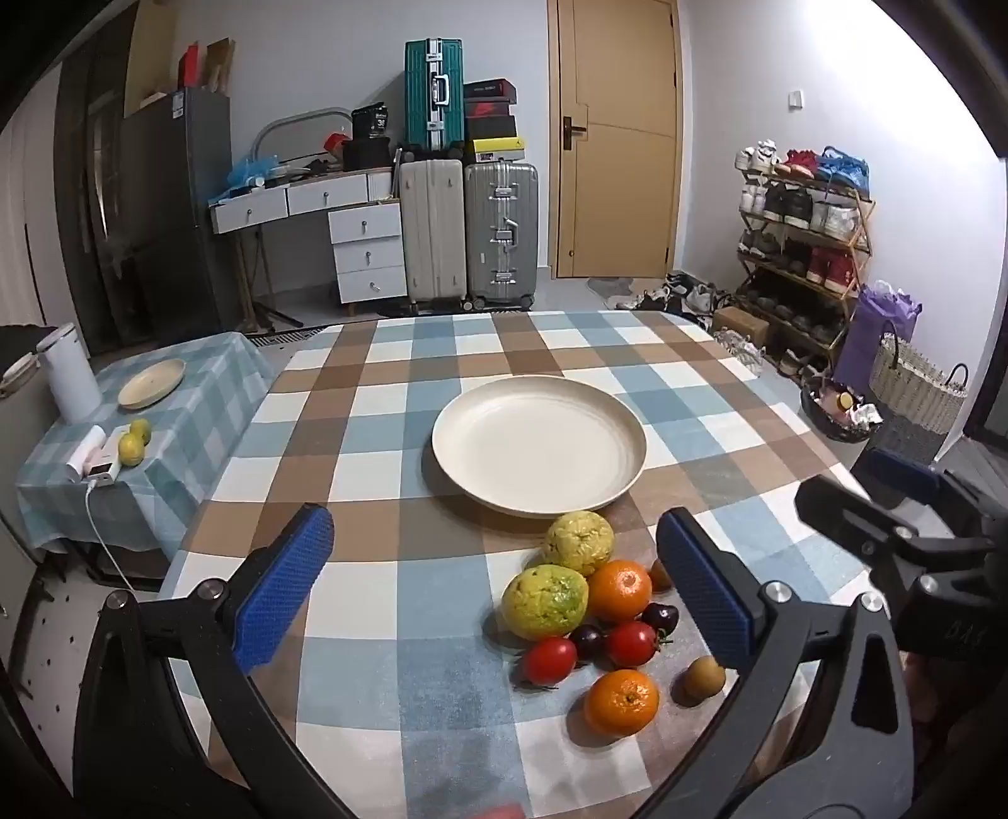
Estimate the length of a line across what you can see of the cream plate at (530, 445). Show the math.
Actual span ≈ 19.6 cm
Edge pixels: (433, 446), (646, 446)
Span in the image = 646 - 433 = 213 px
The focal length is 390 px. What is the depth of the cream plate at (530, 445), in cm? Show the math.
Distance = focal length × actual span / span in the image = 390 × 19.6 / 213 = 35.9 cm
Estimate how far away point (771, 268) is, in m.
1.370
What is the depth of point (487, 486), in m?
0.325
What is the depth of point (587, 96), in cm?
181.7
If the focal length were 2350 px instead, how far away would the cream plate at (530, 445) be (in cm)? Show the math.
Distance = focal length × actual span / span in the image = 2350 × 19.6 / 213 = 216.2 cm
